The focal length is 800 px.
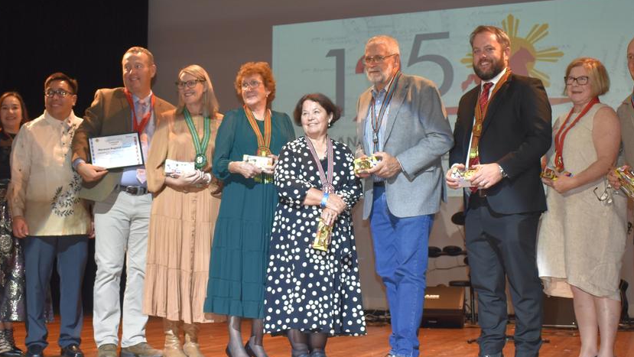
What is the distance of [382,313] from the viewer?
7.99 m

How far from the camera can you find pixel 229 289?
3.91 metres

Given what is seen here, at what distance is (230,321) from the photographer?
3999 millimetres

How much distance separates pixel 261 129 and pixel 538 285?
1.56 m

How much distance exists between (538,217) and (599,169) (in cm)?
33

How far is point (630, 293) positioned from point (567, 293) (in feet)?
13.8

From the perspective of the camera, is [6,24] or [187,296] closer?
[187,296]

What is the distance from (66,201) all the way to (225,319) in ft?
3.75

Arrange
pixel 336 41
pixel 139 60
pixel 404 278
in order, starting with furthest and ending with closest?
pixel 336 41, pixel 139 60, pixel 404 278

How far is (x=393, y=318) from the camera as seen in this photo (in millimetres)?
3706

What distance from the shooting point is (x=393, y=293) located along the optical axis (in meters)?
3.74

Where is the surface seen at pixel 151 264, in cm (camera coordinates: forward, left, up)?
(410, 85, -44)

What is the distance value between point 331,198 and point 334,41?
14.8 feet

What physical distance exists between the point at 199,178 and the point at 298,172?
0.57m

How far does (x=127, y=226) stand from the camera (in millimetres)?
4349

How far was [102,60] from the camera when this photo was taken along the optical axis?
8961 millimetres

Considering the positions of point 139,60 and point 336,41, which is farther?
point 336,41

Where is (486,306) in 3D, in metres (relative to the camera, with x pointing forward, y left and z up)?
(3.57, -0.75, -0.57)

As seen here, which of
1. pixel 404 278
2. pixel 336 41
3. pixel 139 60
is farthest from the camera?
pixel 336 41

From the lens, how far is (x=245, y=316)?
3892 millimetres

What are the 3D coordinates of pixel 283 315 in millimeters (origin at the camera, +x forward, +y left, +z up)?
(3737, 157, -639)

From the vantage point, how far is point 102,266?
428 centimetres
